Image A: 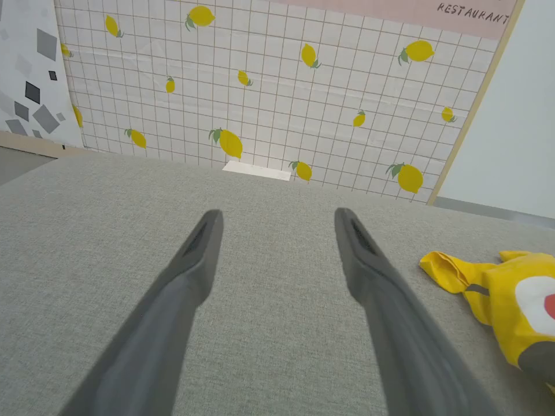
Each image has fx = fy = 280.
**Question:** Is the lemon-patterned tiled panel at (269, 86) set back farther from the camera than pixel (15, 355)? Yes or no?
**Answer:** yes

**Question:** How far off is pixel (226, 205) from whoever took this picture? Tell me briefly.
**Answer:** About 33.5 centimetres.

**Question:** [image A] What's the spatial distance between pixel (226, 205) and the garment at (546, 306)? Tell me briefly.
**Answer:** ~29.5 centimetres

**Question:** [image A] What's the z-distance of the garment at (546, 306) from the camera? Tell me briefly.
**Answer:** Roughly 20.1 centimetres.

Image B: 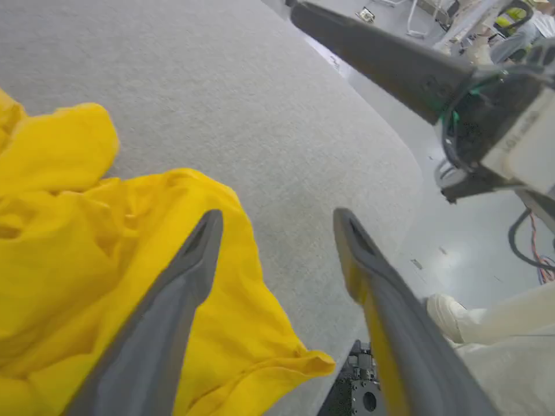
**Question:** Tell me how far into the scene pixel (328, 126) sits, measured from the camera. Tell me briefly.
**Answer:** Maybe 32.0 centimetres.

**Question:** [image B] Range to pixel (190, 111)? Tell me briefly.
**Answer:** Close to 22.5 centimetres.

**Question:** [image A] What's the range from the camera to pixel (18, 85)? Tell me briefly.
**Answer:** About 91.1 centimetres.

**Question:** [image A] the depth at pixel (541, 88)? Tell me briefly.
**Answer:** Estimated at 84.1 centimetres.

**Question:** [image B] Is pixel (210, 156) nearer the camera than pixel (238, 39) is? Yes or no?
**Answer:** yes

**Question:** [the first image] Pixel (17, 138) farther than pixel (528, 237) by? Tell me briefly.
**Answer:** by 64.5 centimetres

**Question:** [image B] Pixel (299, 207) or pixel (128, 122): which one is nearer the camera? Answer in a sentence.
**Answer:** It looks like pixel (128, 122) is nearer.

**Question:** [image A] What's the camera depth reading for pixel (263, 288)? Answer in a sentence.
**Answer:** That's 23.8 centimetres.

